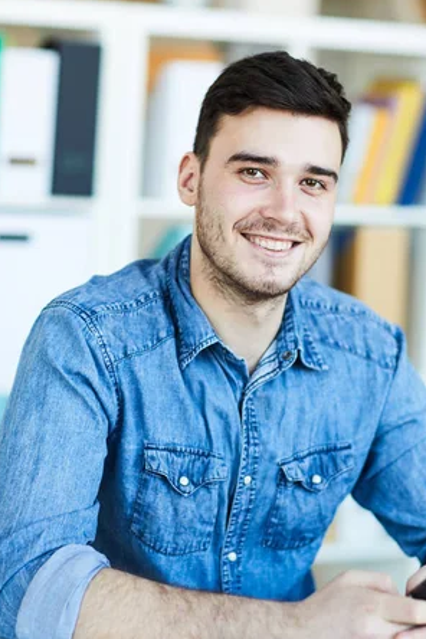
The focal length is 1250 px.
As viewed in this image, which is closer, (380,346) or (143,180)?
(380,346)

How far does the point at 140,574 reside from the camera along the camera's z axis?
158cm

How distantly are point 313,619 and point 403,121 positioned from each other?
2.19 meters

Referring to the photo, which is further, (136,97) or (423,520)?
(136,97)

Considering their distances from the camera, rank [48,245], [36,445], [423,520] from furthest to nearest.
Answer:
[48,245] > [423,520] > [36,445]

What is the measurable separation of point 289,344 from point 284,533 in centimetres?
25

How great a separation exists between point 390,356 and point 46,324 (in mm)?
497

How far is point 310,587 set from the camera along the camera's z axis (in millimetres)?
1723

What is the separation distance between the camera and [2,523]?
1.34 metres

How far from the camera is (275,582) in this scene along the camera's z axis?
5.39 feet

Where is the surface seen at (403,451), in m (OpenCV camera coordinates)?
(0.25, 0.18, 1.66)

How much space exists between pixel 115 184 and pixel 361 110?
684 millimetres

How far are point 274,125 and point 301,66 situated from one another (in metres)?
0.08

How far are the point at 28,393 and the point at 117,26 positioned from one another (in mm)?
1734

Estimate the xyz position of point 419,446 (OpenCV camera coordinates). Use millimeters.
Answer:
(275, 170, 1657)

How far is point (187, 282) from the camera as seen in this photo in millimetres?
1627

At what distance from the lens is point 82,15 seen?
9.63 ft

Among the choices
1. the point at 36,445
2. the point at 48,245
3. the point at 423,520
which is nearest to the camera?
the point at 36,445

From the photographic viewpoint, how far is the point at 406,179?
323 centimetres

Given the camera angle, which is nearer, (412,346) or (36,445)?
(36,445)

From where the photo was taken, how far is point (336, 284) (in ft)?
10.8

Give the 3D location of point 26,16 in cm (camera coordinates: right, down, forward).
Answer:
(-43, -70, 291)

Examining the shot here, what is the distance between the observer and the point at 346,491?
65.6 inches
